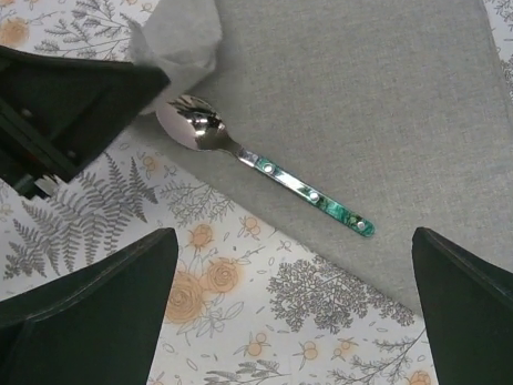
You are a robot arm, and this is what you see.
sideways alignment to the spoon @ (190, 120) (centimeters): 9.0 left
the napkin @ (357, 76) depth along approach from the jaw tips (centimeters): 24.1
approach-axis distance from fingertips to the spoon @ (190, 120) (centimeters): 19.5
